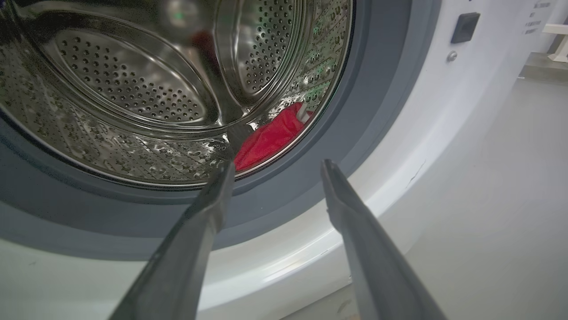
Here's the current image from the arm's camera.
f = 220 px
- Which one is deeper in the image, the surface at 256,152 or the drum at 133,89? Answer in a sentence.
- My answer is the drum at 133,89.
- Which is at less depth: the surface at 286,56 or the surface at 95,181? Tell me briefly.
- Should be the surface at 95,181.
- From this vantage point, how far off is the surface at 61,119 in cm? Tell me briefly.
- Depth: 35.4 cm.
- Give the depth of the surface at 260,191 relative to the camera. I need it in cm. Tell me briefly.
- Somewhere near 25.6 cm.
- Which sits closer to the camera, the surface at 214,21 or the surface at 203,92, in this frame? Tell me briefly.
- The surface at 214,21, it seems.
